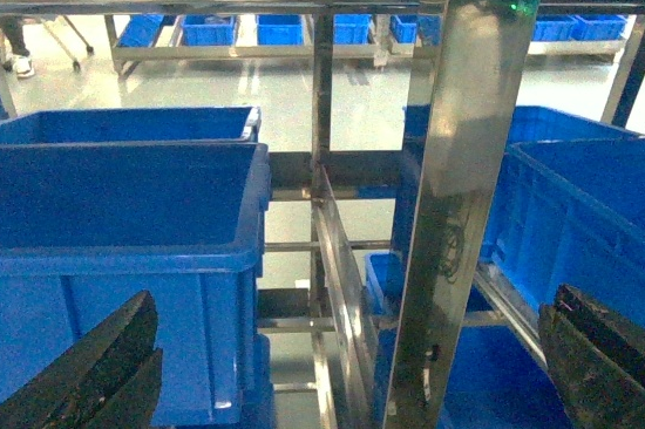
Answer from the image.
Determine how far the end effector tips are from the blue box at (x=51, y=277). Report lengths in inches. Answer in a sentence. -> The separation between the fingertips and the blue box at (x=51, y=277) measures 12.2 inches.
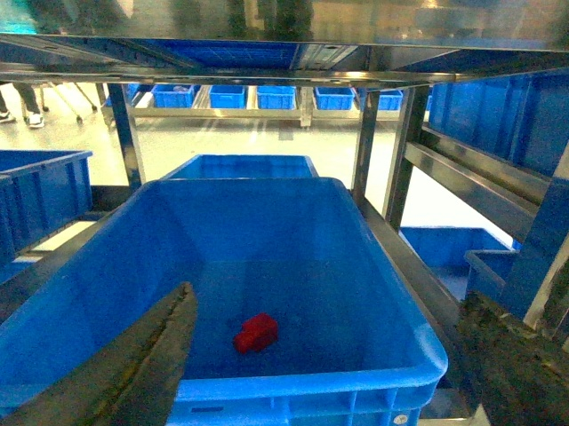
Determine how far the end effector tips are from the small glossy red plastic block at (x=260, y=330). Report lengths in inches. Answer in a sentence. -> The separation between the fingertips and the small glossy red plastic block at (x=260, y=330) measures 14.8 inches.
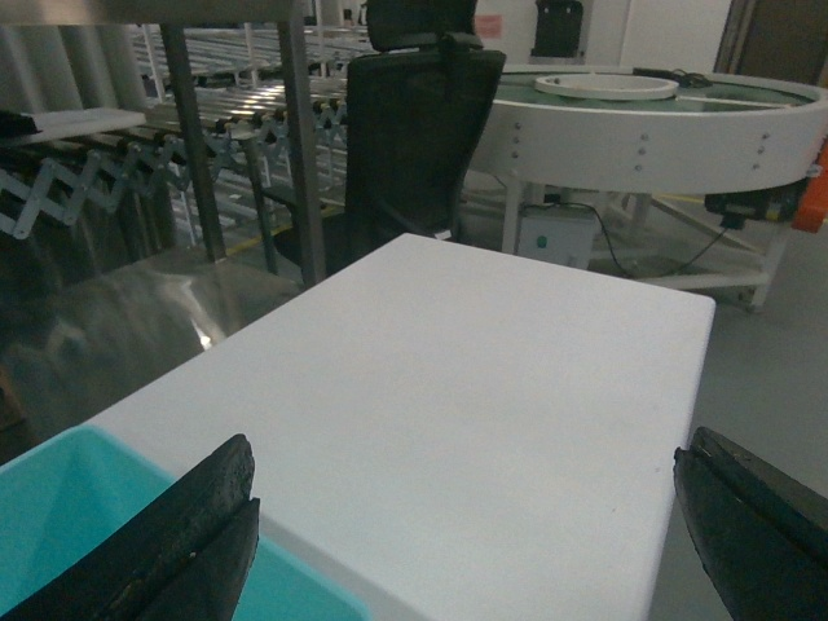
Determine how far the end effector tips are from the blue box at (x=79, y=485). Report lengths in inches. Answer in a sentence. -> The separation between the fingertips and the blue box at (x=79, y=485) measures 12.5 inches.
